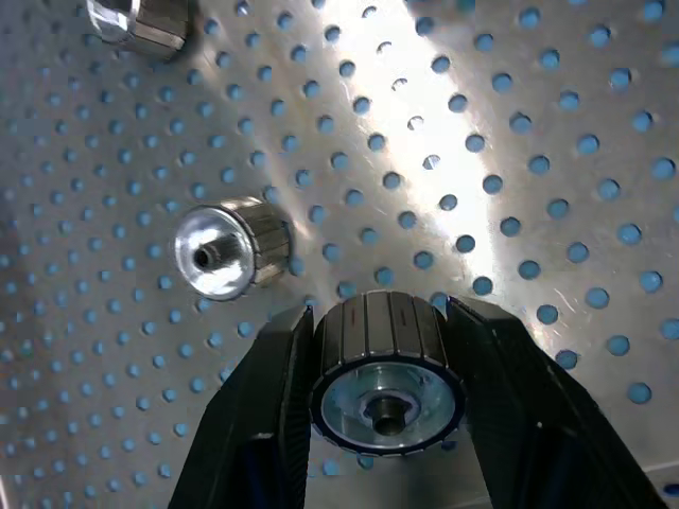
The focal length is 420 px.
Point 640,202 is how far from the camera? 12.7 cm
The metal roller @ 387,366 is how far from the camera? 8.8 cm
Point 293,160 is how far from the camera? 16.1 cm
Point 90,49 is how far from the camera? 19.1 cm
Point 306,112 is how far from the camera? 15.8 cm
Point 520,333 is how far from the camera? 7.7 cm
